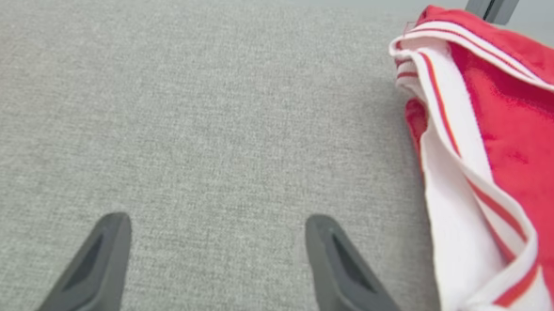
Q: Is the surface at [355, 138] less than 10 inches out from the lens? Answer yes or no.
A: yes
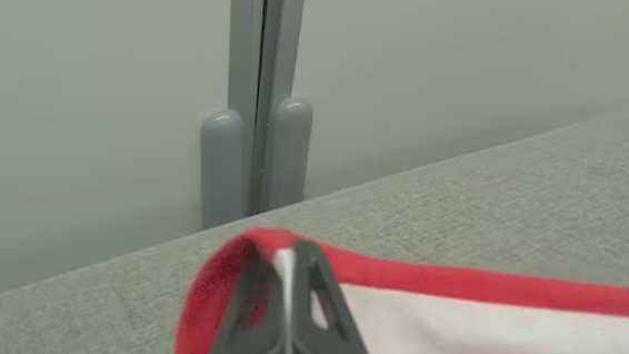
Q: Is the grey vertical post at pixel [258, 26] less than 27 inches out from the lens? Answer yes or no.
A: yes
